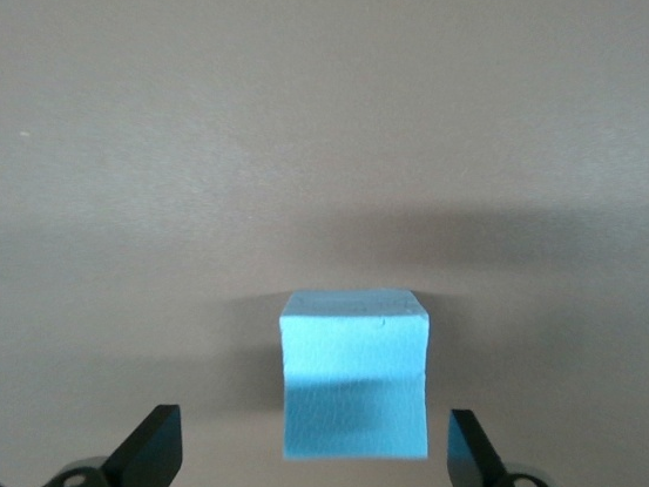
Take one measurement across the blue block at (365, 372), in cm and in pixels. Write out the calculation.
Real span: about 5.2 cm
Edges: (285, 374), (424, 372)
Span in the image = sqrt((424 - 285)^2 + (374 - 372)^2) = 139 px
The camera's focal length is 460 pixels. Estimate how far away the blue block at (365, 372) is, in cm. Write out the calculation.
Depth = focal length * real span / span in the image = 460 * 5.2 / 139 = 17.2 cm
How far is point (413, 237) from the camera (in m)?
0.223
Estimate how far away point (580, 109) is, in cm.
21.7
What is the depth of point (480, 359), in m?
0.229
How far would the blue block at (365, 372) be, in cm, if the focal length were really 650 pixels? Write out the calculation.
Depth = focal length * real span / span in the image = 650 * 5.2 / 139 = 24.3 cm
